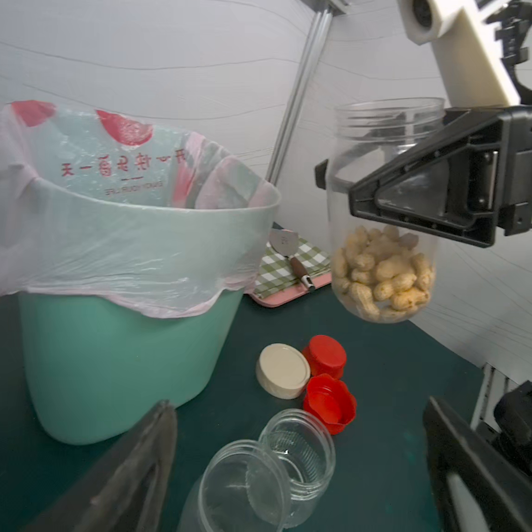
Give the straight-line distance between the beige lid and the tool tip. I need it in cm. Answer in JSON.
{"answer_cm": 37.8}
